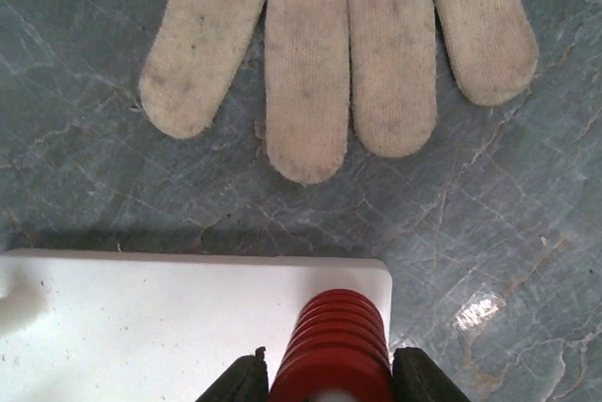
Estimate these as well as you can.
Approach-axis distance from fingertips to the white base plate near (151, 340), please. Around 4.4 cm.
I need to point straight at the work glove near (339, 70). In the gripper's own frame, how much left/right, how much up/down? 0.6 cm to the right, then 6.4 cm up.
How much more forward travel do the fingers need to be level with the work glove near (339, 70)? Around 7.9 cm.
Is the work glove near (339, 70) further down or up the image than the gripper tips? Up.
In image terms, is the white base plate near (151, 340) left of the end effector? Yes.
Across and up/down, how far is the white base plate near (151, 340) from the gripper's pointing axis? 6.6 cm to the left, then 3.1 cm down.
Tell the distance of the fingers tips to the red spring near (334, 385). Around 1.1 cm.
